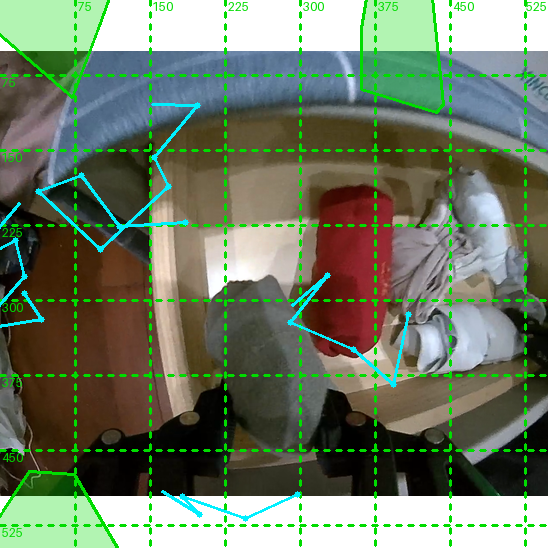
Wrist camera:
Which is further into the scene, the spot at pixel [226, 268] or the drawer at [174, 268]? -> The spot at pixel [226, 268] is further.
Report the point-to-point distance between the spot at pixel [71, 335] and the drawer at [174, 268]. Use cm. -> Straight line: 58.7cm.
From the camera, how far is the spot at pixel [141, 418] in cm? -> 48.5cm.
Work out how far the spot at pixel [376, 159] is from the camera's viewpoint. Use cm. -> Its depth is about 23.5cm.
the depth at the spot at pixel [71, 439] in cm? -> Close to 46.0cm.
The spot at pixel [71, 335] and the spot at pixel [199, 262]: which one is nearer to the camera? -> the spot at pixel [199, 262]
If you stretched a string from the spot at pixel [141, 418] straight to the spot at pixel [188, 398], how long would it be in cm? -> It comes to 51.0cm.
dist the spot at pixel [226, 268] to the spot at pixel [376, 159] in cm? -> About 18.2cm, straight-line.
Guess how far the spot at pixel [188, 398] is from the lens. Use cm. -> Maybe 13.4cm.
